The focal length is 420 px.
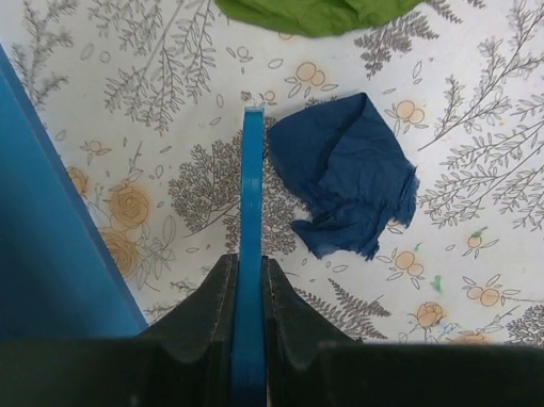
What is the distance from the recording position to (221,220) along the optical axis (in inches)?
10.70

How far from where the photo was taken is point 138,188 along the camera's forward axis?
26.9 centimetres

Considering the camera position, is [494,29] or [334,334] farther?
[494,29]

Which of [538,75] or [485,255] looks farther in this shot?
[485,255]

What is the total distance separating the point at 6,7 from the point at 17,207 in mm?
122

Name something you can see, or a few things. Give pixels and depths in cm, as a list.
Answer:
- small blue brush [253,223]: 14.0 cm

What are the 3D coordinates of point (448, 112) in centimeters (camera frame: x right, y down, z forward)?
(9.9, -5.1, 24.0)

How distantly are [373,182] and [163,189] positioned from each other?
0.131 metres

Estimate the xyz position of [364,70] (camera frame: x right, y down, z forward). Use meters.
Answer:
(0.051, -0.074, 0.236)

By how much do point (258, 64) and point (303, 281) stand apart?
0.141 meters

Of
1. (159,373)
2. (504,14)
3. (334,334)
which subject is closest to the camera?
(159,373)

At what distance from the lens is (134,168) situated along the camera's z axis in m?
0.266

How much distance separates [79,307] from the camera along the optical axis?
0.955 feet

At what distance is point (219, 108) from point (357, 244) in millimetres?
117

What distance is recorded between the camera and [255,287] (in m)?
0.119

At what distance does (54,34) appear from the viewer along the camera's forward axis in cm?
24.3

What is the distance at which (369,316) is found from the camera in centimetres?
28.5

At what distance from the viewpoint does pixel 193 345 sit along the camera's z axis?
2.85 inches
